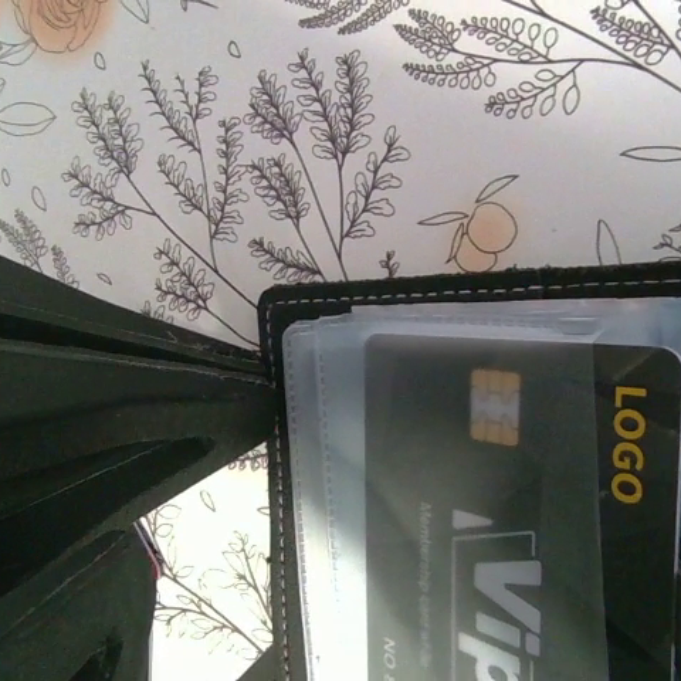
Question: What left/right and up/down correction puts the black VIP card dead ahead of the jaws? Measure in centimeters. Round it. Answer in a sentence.
Answer: That's 2 cm right and 1 cm up.

Question: how far should the hand go to the side and up or down to be in front of the card holder seen at (524, 290)
Measure in centimeters. Round it. Answer in a sentence.
Answer: Shift it 2 cm right and 3 cm up.

Question: Forward gap along the tool axis between gripper tips and the card holder seen at (524, 290)? Measure in centimeters. Round it. Tell me briefly.
Answer: The card holder seen at (524, 290): 3 cm.

Question: What's the camera's distance to the black VIP card? Measure in centimeters. Round it. Answer in a sentence.
Answer: The camera is 9 cm from the black VIP card.

